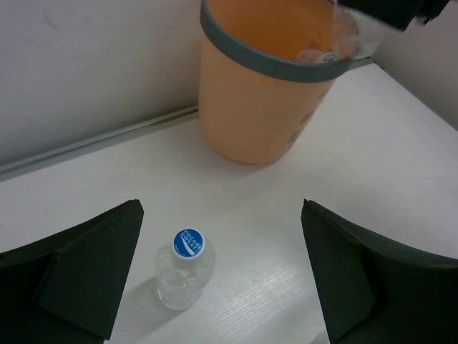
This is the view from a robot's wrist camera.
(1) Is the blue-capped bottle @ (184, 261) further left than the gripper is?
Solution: Yes.
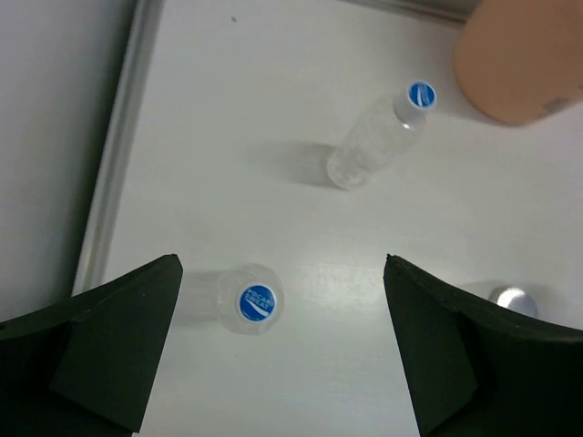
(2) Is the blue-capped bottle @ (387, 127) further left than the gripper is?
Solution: No.
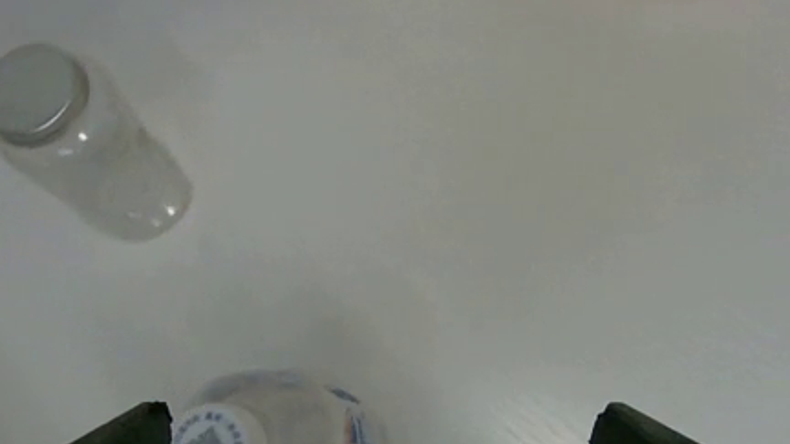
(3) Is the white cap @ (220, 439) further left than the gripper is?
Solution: Yes.
